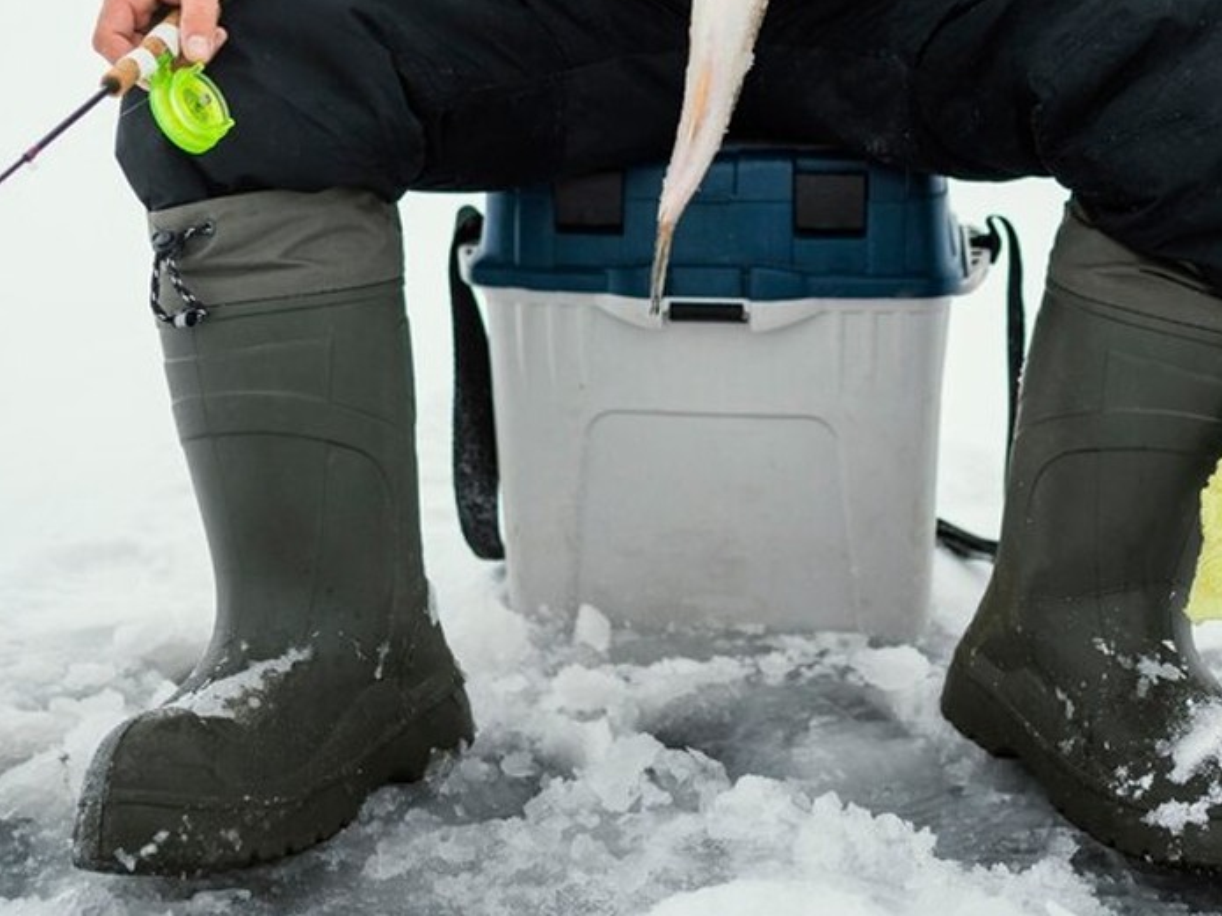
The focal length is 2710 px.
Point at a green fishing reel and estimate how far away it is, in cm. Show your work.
Pixel: (189, 106)
Endpoints: (159, 55), (211, 146)
Apparent size = √((211 − 159)² + (146 − 55)²) = 105 px
Actual size ≈ 6.3 cm
Distance from the camera = focal length × actual size / apparent size = 2710 × 6.3 / 105 = 162.6 cm
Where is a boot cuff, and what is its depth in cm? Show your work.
Pixel: (283, 245)
Endpoints: (153, 238), (401, 239)
Apparent size = √((401 − 153)² + (239 − 238)²) = 248 px
Actual size ≈ 15.2 cm
Distance from the camera = focal length × actual size / apparent size = 2710 × 15.2 / 248 = 166.1 cm
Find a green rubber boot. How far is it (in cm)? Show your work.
Pixel: (285, 545)
Endpoints: (254, 862), (312, 197)
Apparent size = √((312 − 254)² + (862 − 197)²) = 668 px
Actual size ≈ 40.9 cm
Distance from the camera = focal length × actual size / apparent size = 2710 × 40.9 / 668 = 165.9 cm
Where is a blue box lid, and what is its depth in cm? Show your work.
Pixel: (734, 231)
Endpoints: (480, 241), (959, 227)
Apparent size = √((959 − 480)² + (241 − 227)²) = 479 px
Actual size ≈ 33.7 cm
Distance from the camera = focal length × actual size / apparent size = 2710 × 33.7 / 479 = 190.7 cm
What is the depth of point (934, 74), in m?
1.755
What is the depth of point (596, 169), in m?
1.890
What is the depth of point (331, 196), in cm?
168.2
